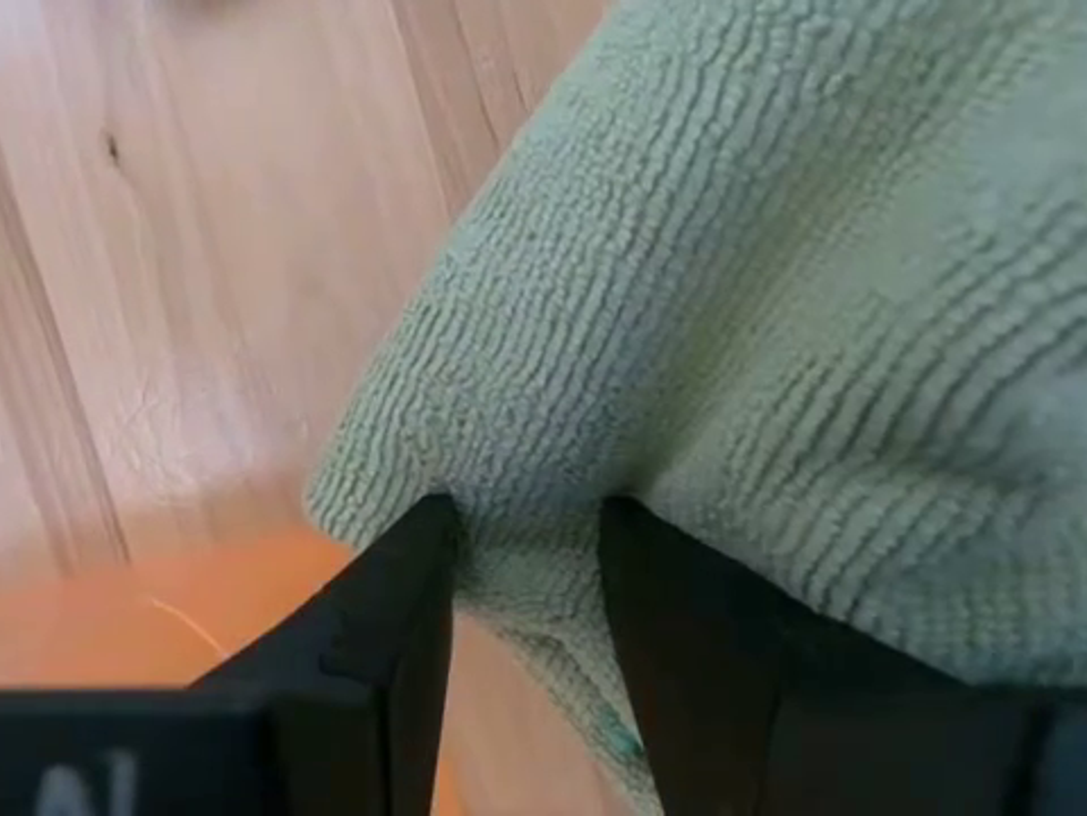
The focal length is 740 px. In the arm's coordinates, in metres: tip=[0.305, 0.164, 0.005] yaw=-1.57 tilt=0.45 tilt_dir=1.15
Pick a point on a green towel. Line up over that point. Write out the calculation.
Green towel: at (521, 490)
Spot straight below the gripper: (547, 535)
Gap right in the image ~ -0.002 m
Gap up in the image ~ 0.009 m
Image right, in the arm's axes = (cos(yaw), sin(yaw)) = (cos(-1.57), sin(-1.57)) = (0.001, -1.000)
Image up, in the arm's axes = (-sin(yaw), cos(yaw)) = (1.000, 0.001)
Move = gap right * image right + gap up * image up = -0.002 * (0.001, -1.000) + 0.009 * (1.000, 0.001) = (0.009, 0.002) m
Goal = tip + move = (0.305, 0.164) + (0.009, 0.002) = (0.314, 0.166) m
Length of the move = sqrt(0.009**2 + 0.002**2) = 0.009 m
Lined up already (within 0.02 m)? 0.009 < 0.02, so yes
